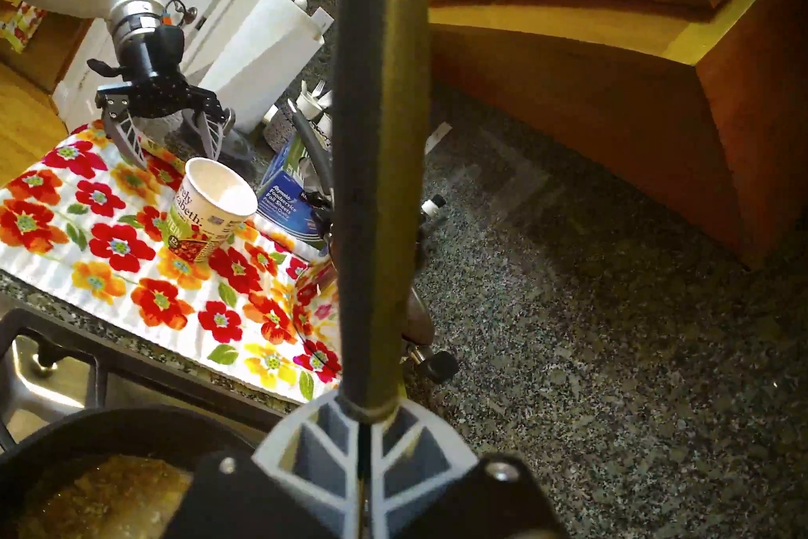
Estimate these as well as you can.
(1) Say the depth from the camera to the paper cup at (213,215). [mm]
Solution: 403
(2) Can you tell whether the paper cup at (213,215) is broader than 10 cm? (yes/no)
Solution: no
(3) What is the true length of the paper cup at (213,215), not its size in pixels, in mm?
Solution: 120
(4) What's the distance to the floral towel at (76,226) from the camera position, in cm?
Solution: 34.8
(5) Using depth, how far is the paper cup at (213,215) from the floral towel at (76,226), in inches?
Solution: 5.3
